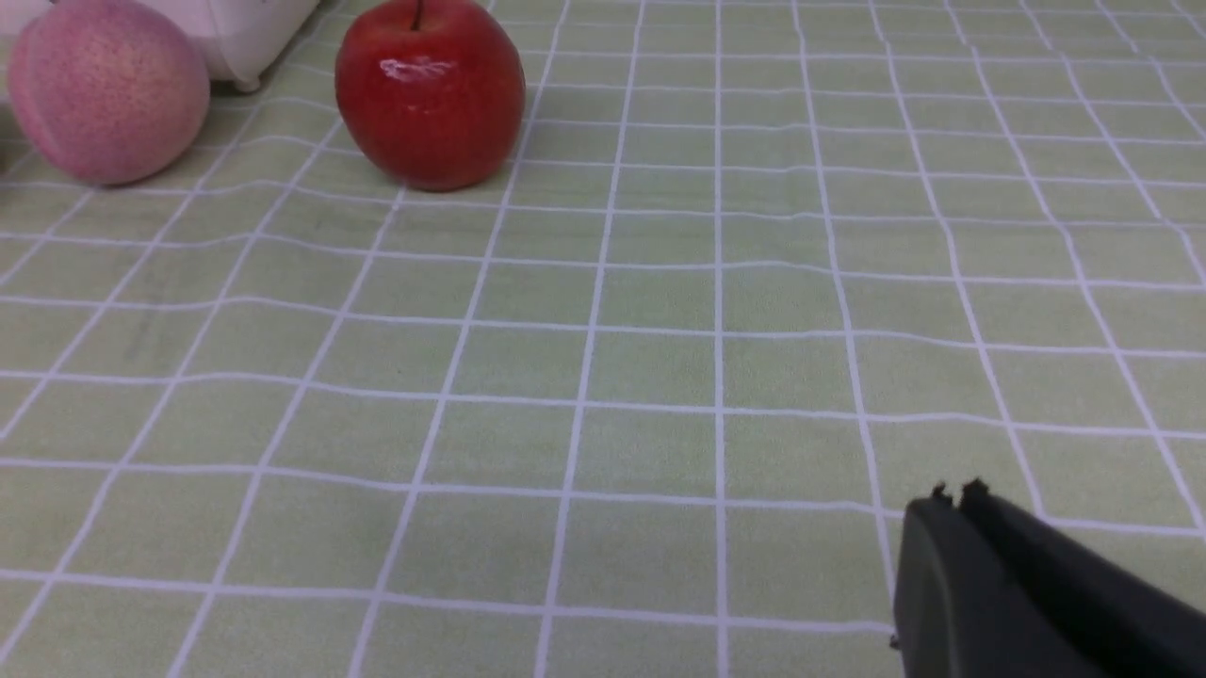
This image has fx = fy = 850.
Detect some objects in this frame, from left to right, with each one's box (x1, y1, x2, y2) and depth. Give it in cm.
1. pink peach: [8, 0, 210, 186]; 35.8 cm
2. red apple: [334, 0, 526, 192]; 34.8 cm

